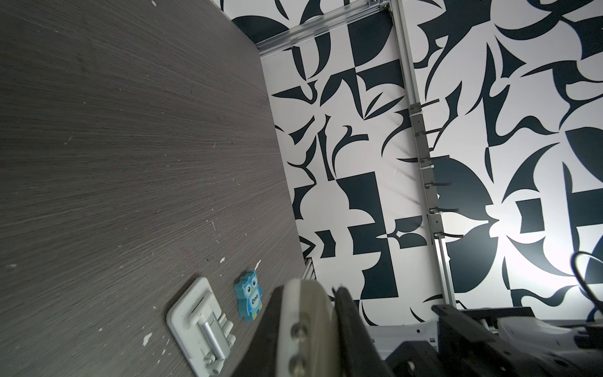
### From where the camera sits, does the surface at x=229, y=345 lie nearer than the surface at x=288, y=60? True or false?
true

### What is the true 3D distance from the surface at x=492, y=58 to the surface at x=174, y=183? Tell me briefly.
Around 0.846 metres.

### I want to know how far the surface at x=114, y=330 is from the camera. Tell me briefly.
The camera is 0.202 metres from the surface at x=114, y=330.

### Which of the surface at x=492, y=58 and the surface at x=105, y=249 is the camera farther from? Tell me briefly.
The surface at x=492, y=58 is deeper.

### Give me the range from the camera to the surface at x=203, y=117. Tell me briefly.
The depth is 0.374 metres.

